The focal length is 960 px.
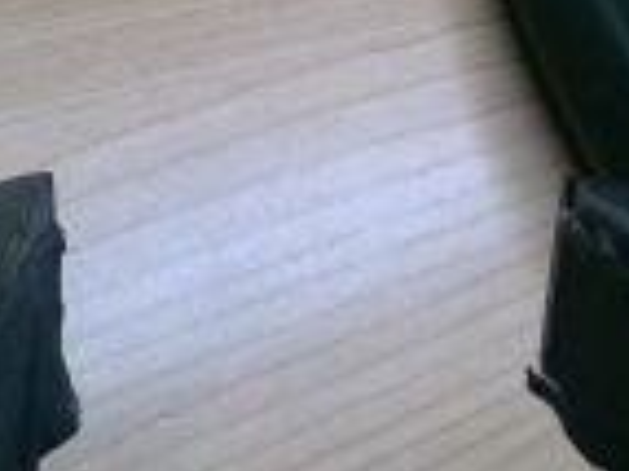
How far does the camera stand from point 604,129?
0.181 metres

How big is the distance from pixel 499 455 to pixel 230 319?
5.1 cm

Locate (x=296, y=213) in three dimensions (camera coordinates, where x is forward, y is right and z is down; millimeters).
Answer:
(168, -4, -4)

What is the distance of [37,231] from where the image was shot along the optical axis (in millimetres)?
92

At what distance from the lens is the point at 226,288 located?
158 millimetres

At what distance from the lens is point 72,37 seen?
0.165m

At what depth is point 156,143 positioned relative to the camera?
16.3 cm

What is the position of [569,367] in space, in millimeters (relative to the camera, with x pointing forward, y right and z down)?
(105, 27, 14)

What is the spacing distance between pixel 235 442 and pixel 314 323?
0.082 ft

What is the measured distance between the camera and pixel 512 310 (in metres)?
0.177

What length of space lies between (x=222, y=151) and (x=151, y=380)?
43 millimetres

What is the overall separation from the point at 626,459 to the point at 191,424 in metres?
0.072

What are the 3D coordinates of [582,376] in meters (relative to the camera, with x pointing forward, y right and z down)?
(0.102, 0.027, 0.015)

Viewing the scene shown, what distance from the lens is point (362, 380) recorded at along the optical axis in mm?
161

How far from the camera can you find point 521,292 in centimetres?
17.9

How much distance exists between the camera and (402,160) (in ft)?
0.593
